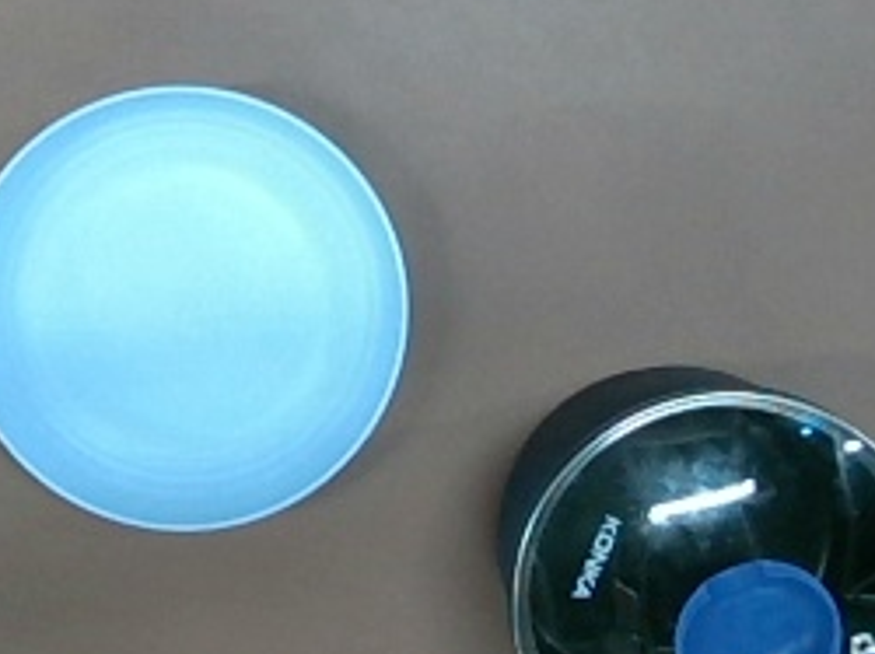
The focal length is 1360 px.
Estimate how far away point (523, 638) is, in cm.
54.7
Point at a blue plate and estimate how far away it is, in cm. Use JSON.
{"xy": [176, 278], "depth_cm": 61.3}
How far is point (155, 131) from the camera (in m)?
0.598
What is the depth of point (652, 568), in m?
0.533
